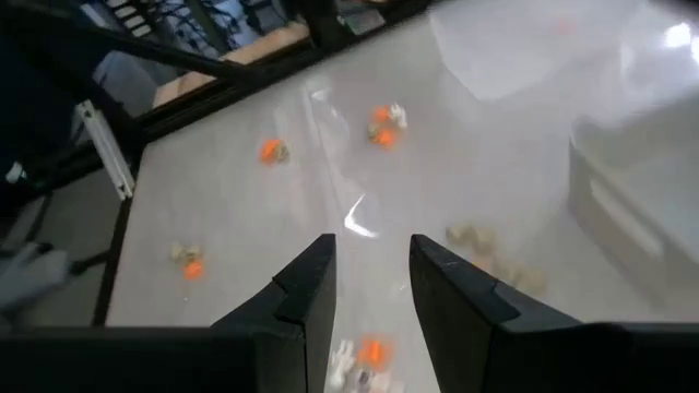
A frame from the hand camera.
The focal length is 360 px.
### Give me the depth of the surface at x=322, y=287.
~7.3 cm

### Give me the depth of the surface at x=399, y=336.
~27.7 cm

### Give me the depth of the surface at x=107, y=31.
~49.4 cm

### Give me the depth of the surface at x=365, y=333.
~28.7 cm

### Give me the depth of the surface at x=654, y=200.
~26.8 cm

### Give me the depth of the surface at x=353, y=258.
~33.3 cm

